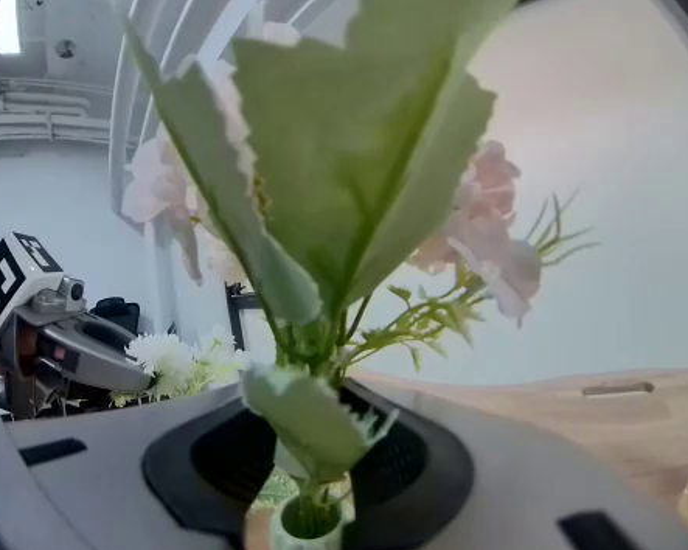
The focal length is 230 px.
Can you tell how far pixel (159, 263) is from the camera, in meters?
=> 1.77m.
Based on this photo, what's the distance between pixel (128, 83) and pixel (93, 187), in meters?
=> 1.81m.
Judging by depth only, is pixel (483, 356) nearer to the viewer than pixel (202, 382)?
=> No.
